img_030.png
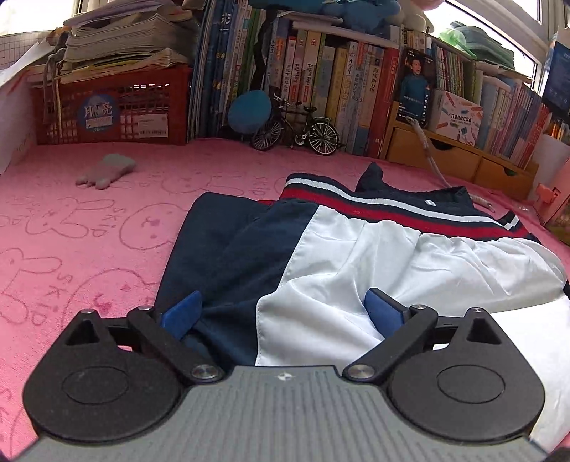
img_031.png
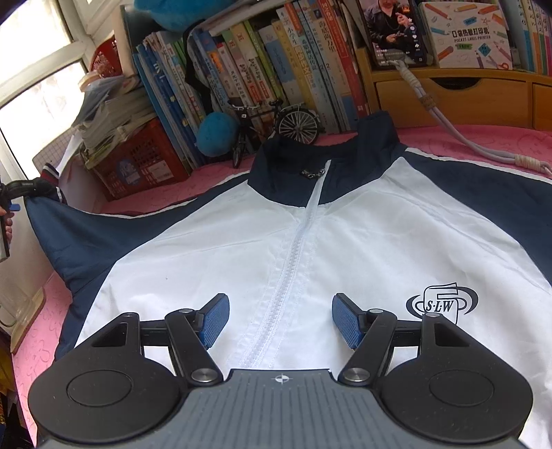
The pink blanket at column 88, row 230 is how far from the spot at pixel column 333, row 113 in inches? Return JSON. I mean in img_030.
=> {"result_in": 17.6}
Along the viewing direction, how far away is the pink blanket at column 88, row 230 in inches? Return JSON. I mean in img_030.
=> {"result_in": 7.7}
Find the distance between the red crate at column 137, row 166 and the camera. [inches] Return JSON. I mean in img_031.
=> {"result_in": 20.2}
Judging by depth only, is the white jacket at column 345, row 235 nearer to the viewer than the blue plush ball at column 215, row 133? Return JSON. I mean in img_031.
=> {"result": true}
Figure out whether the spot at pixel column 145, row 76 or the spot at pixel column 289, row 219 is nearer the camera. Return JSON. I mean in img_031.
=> {"result": "spot at pixel column 289, row 219"}
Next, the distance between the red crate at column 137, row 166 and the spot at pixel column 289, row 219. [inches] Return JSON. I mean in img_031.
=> {"result_in": 18.0}
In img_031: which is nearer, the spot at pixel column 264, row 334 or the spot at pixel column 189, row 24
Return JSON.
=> {"result": "spot at pixel column 264, row 334"}
